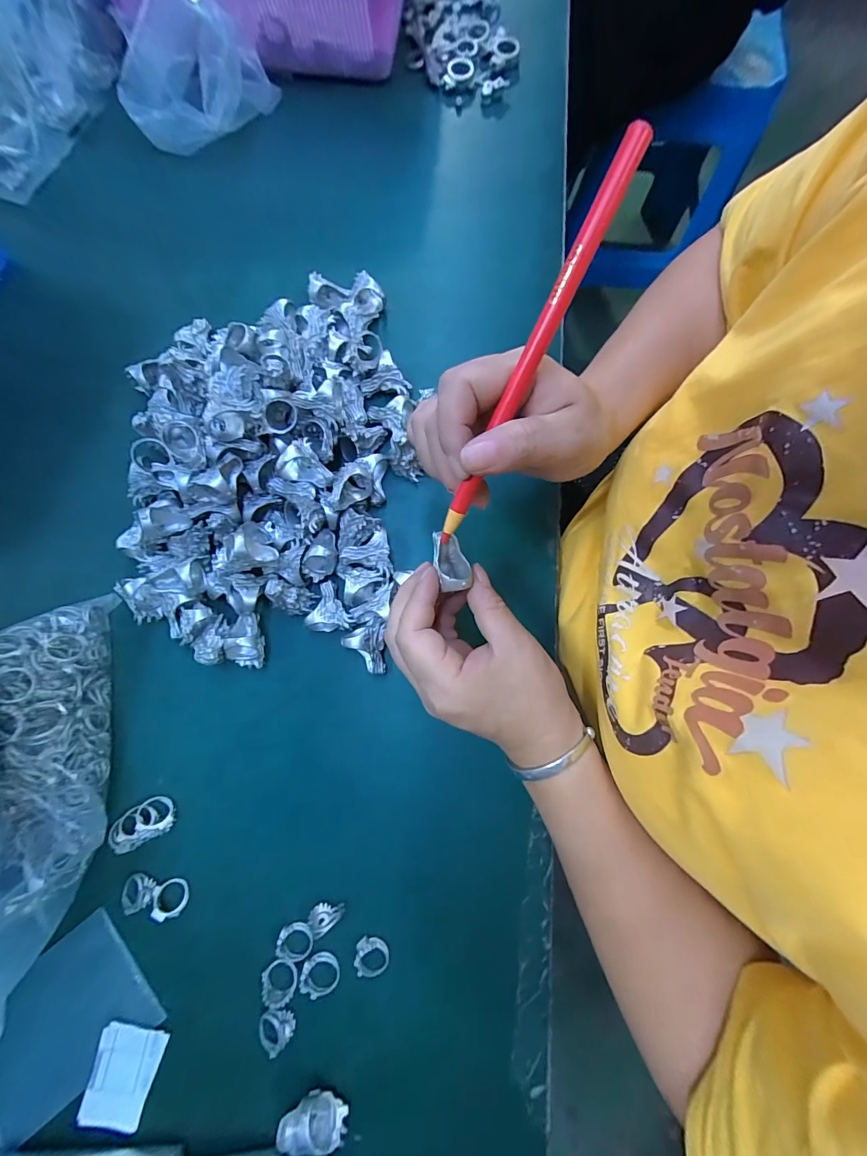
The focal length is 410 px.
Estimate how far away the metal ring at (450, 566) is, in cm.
24.1
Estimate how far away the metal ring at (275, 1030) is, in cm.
25.3
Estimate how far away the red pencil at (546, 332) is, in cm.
17.9
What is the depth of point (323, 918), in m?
0.259
